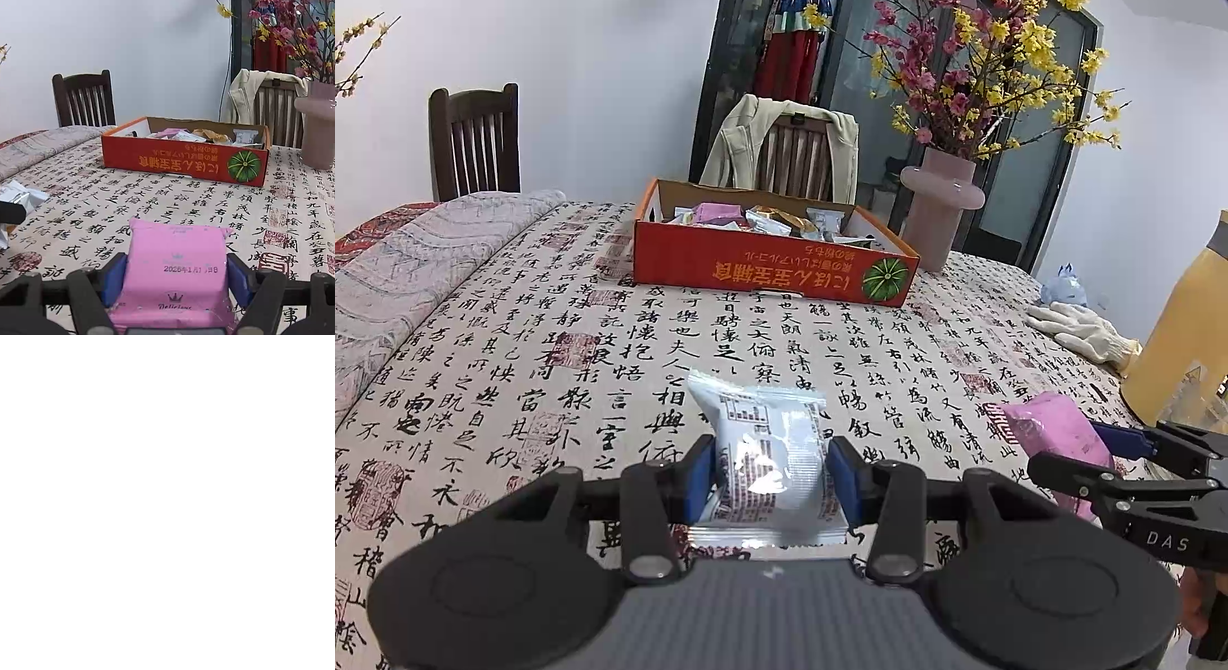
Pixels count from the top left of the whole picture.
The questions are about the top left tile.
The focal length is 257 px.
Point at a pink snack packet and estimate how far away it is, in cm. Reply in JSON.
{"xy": [178, 277], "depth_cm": 11.9}
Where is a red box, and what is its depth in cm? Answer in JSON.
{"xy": [182, 159], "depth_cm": 44.6}
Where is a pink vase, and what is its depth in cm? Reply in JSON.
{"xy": [321, 129], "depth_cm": 47.9}
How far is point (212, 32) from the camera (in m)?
1.613
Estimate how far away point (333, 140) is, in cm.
48.4
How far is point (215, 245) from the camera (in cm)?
13.3
